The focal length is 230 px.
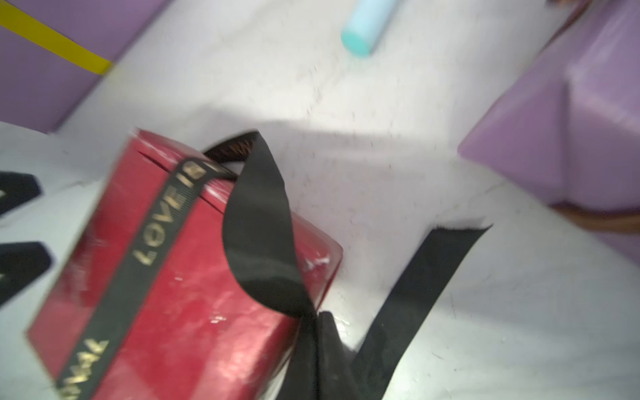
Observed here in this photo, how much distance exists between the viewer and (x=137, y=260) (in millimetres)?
115

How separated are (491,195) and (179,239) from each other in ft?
0.613

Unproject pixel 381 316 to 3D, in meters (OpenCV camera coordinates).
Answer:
(0.041, 0.074, 0.157)

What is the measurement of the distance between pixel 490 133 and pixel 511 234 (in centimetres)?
6.6

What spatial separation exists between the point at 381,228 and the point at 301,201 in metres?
0.063

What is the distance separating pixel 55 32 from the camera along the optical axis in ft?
0.650

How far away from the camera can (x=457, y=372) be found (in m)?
0.144

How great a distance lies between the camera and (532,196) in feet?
0.466

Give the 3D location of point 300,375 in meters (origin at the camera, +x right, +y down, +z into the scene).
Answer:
(-0.005, 0.045, 0.063)

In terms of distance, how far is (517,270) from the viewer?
14.3 cm

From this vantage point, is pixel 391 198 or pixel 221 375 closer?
pixel 221 375

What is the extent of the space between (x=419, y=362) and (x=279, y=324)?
10.8 cm

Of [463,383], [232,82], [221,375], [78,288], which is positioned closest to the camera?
[221,375]

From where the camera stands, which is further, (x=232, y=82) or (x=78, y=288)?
(x=232, y=82)

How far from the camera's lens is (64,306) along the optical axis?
122 millimetres

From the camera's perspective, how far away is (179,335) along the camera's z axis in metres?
0.105

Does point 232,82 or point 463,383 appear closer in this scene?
point 463,383

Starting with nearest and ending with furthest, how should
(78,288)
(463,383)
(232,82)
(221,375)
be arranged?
(221,375), (78,288), (463,383), (232,82)

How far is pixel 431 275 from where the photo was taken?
153 mm

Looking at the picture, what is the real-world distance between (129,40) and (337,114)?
0.825 ft

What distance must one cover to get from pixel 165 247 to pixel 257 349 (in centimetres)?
6.5

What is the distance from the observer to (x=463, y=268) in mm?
150

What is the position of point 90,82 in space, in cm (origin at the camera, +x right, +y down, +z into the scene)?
(-26.0, -12.3, 24.7)
